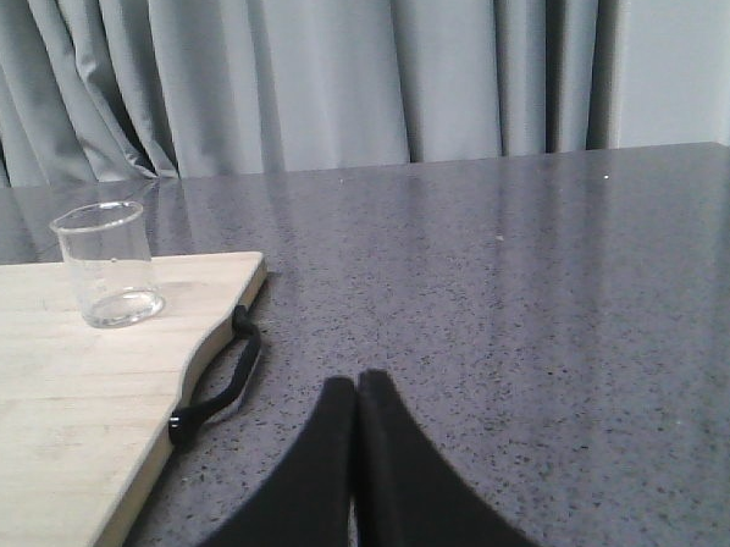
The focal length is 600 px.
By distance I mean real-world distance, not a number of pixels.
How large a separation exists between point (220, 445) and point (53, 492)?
0.07m

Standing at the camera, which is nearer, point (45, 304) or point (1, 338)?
point (1, 338)

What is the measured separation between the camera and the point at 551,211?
1.697 ft

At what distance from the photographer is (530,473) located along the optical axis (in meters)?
0.24

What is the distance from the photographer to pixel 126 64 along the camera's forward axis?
694 millimetres

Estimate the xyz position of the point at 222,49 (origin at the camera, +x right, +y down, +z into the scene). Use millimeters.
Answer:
(-173, -272, 720)

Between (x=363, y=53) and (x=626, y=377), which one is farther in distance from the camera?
(x=363, y=53)

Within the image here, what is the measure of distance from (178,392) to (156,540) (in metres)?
0.07

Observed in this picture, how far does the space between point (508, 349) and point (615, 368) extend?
52mm

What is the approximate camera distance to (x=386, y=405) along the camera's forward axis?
99mm

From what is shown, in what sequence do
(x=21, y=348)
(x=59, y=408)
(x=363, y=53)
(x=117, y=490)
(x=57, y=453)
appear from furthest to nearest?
(x=363, y=53)
(x=21, y=348)
(x=59, y=408)
(x=57, y=453)
(x=117, y=490)

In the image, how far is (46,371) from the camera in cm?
30.0

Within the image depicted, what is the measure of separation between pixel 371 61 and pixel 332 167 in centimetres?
13.6

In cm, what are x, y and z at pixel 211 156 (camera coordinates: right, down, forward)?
(-19.5, -14.8, 75.6)

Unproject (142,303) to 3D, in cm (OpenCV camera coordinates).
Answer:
(-13.0, 1.7, 35.1)

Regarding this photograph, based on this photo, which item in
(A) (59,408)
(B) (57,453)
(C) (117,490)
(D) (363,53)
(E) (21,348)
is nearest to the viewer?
(C) (117,490)

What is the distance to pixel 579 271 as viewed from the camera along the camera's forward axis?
1.308 feet

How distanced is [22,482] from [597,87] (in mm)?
689

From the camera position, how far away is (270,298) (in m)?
0.40

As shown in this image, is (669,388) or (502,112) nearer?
(669,388)

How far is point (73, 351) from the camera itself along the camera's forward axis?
319 mm

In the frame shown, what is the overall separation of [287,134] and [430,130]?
180 millimetres

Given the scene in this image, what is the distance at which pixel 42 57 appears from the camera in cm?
72.3
